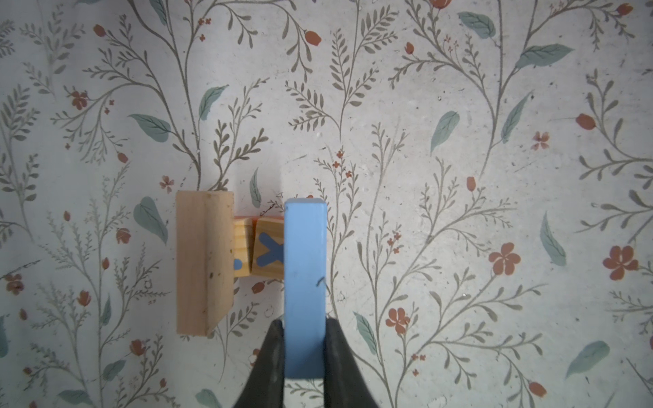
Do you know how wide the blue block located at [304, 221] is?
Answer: Around 0.014 metres.
